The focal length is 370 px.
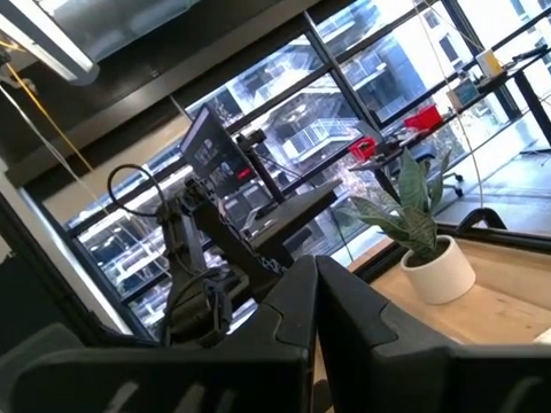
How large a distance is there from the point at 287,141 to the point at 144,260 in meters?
1.719

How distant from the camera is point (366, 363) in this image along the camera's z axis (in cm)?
6.1

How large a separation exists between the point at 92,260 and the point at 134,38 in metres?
1.958

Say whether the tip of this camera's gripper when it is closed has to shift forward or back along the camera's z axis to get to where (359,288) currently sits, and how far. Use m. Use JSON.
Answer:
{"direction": "back", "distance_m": 0.027}

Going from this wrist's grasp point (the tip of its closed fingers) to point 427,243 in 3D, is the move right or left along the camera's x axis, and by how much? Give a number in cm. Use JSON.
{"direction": "right", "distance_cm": 23.8}

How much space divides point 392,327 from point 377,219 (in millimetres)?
560

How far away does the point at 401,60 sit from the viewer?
3507 millimetres

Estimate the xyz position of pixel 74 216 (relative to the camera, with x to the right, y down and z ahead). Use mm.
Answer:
(-1783, 87, 3312)

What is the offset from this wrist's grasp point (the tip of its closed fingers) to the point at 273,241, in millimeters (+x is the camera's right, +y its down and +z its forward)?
(-18, 104, 1204)

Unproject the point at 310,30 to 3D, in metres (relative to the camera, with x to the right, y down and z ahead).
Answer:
(0.324, -1.624, 3.418)

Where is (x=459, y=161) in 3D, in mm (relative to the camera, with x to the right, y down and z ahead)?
(1757, -432, 3502)

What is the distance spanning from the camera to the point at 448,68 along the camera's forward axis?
11.572ft

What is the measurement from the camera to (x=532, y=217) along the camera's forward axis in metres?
2.361

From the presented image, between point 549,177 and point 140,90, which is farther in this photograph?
point 140,90

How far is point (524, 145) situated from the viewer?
3.467 meters

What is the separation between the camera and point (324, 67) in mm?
3442

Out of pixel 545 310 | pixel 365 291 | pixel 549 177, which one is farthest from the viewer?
pixel 549 177

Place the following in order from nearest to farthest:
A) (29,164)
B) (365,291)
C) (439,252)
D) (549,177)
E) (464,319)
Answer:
(365,291) < (464,319) < (439,252) < (549,177) < (29,164)

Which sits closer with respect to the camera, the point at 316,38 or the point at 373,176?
the point at 373,176

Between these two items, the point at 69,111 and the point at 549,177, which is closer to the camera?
the point at 549,177

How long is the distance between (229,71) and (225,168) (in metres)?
2.127

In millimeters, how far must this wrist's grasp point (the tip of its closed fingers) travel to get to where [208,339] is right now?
363

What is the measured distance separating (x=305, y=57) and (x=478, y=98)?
1545mm

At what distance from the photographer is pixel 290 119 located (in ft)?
11.279

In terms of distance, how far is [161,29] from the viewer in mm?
3216

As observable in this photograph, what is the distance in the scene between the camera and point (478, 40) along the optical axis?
3.502 metres

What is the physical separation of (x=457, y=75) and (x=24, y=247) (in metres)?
3.819
